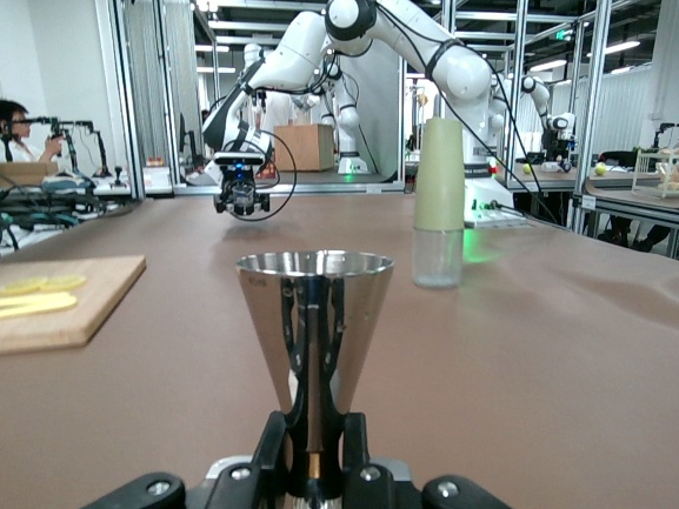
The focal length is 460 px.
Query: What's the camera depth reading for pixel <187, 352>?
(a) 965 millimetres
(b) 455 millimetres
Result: b
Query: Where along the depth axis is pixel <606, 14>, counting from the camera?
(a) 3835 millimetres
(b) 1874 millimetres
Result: b
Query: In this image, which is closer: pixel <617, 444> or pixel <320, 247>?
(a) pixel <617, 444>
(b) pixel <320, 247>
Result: a
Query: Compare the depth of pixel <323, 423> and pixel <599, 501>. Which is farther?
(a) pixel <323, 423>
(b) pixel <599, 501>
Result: b
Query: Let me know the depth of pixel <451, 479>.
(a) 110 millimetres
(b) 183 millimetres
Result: a
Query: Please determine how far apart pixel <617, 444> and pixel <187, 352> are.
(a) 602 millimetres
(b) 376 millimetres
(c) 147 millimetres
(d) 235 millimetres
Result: b
